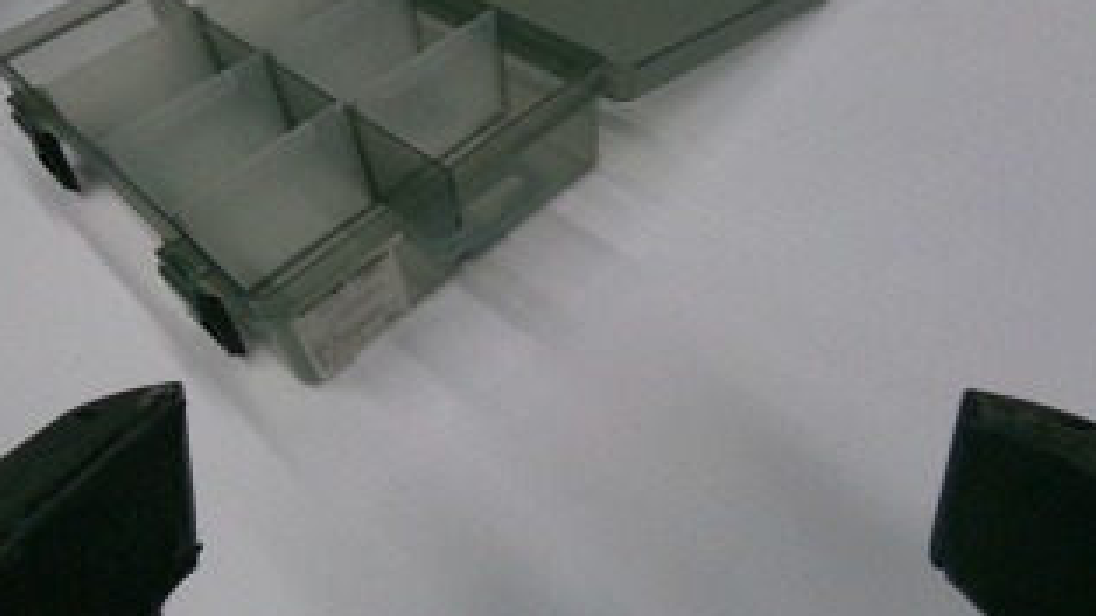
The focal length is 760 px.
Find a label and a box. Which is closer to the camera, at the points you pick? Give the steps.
Label: pixel (365, 306), depth: about 21.6 cm
Box: pixel (446, 54), depth: about 24.9 cm
Comparison: 21.6 < 24.9
Answer: label
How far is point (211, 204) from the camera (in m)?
0.218
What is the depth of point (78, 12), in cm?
29.6
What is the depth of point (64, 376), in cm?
23.7
